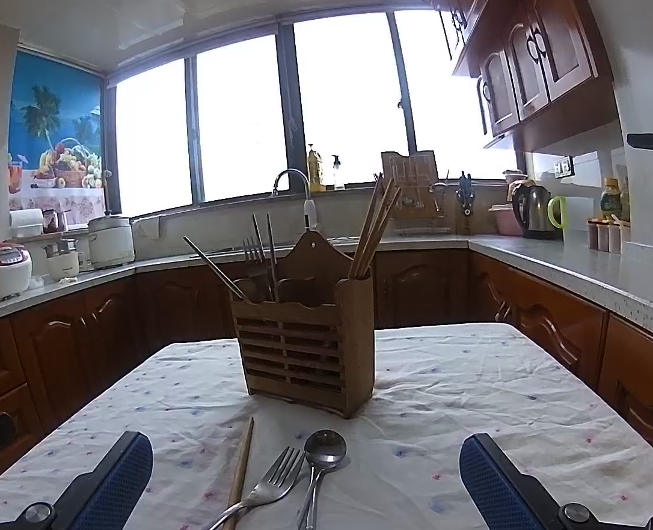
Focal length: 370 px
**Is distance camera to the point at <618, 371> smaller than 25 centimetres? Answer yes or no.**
No.

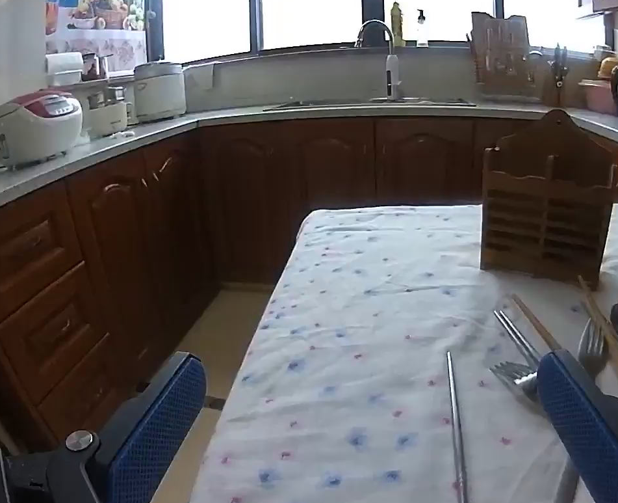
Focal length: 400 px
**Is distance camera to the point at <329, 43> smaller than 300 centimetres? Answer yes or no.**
Yes.

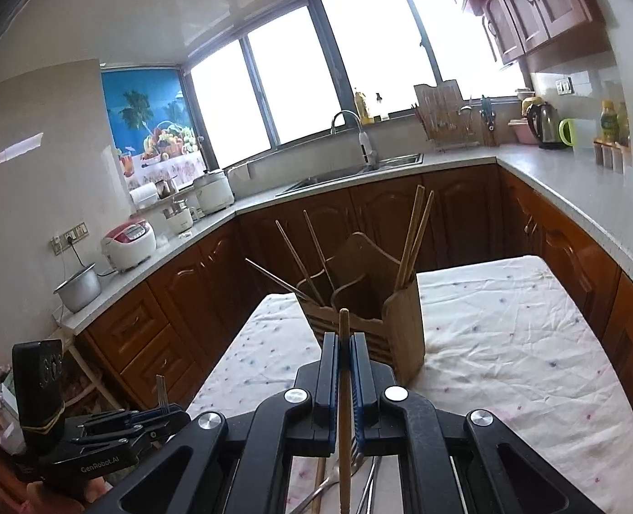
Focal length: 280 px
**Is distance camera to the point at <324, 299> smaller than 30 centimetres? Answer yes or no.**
No.

